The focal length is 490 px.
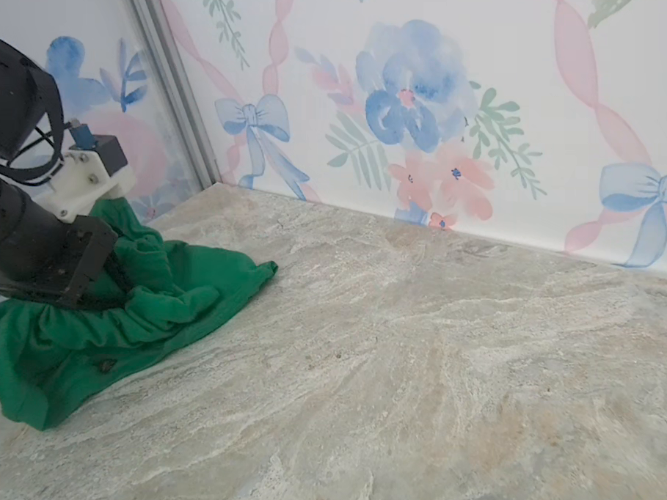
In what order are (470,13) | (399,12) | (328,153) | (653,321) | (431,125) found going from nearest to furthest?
(653,321)
(470,13)
(399,12)
(431,125)
(328,153)

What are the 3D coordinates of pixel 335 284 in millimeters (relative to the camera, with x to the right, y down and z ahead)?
(6, 37, 551)

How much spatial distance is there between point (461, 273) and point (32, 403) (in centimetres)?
39.6

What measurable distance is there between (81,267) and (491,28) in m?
0.416

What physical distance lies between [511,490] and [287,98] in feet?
1.812

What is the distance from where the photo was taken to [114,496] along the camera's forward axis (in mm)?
392

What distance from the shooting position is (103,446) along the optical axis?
1.429 feet

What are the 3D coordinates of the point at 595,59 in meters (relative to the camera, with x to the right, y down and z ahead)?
(0.244, -0.167, 0.436)

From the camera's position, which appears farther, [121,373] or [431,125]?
[431,125]

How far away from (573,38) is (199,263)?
0.419m

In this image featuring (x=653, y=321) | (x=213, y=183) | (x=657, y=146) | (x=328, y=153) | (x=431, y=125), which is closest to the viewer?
(x=653, y=321)

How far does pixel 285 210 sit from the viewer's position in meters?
0.721

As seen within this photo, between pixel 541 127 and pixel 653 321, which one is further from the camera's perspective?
pixel 541 127

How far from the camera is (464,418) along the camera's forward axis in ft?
1.203

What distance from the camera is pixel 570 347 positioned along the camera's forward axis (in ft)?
1.306

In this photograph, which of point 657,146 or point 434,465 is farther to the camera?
point 657,146

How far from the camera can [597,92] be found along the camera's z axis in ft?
1.463

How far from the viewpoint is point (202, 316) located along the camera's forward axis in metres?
0.529

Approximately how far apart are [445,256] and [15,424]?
0.424 meters

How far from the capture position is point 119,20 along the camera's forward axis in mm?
762

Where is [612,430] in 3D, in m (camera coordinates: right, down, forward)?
(0.206, 0.126, 0.324)

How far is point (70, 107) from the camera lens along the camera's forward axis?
2.410ft

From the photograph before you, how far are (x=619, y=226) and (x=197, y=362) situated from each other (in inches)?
17.59
